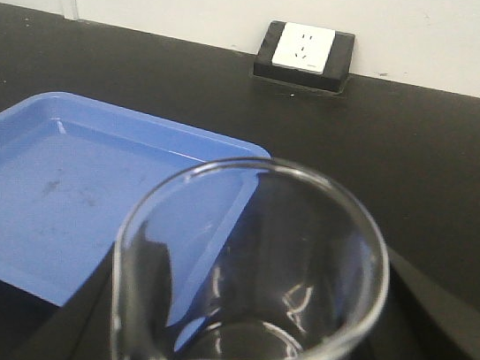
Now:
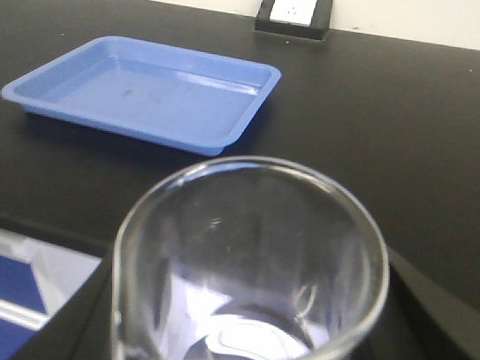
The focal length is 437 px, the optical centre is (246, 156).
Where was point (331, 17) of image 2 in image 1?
[351, 60]
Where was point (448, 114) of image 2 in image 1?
out of view
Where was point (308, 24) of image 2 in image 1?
[320, 71]
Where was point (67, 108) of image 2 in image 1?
out of view
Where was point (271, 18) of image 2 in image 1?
[274, 61]
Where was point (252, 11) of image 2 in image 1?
[253, 49]
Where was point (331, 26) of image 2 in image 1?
[352, 71]
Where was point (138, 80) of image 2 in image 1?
[75, 162]
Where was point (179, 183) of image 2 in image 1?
moved
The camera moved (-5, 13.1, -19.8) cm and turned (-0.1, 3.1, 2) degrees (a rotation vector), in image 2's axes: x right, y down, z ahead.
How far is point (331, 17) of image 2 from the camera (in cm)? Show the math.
Match in image 1: (351, 60)
Lens distortion: small
With the camera's turn undone = (351, 60) rotated by (0.1, -3.1, -2) degrees = (323, 57)
Disparity in y = 57 − 17 = 40 px
Pixels from centre = 57 − 156 = -99 px
Depth = (focal length × move down − pixels from centre × move ahead) ÷ disparity = (437 × 13.1 − (-99) × (-19.8)) ÷ 40 = (5724.7 − 1960.2) ÷ 40 = 3764.5 ÷ 40 = 94.1 cm
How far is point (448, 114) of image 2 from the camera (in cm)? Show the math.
Match in image 1: out of view, so can't triangulate
Depth by eye ≈ 65.8 cm
